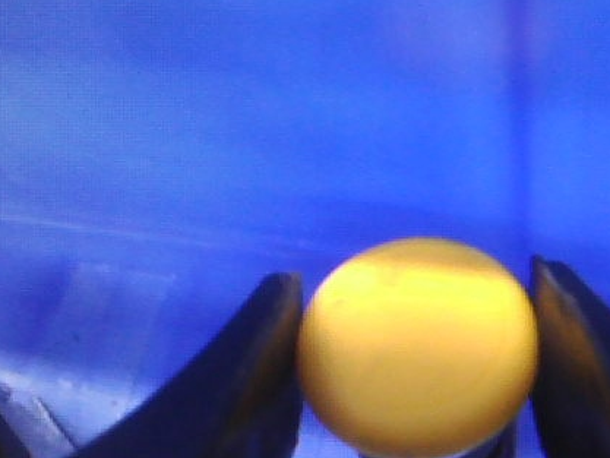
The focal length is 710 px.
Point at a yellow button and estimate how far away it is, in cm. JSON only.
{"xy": [417, 354], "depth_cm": 9.4}
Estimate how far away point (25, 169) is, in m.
0.175
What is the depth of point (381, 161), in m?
0.134
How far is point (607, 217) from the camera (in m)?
0.135
